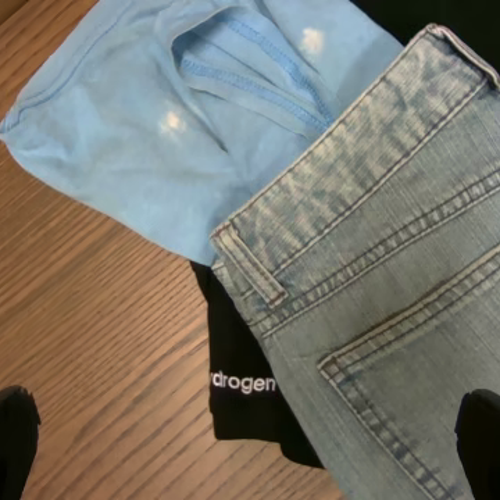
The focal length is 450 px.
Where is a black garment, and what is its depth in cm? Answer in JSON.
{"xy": [252, 411], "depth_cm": 25.8}
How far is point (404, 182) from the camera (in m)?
0.226
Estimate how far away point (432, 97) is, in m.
0.220
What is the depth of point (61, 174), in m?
0.287
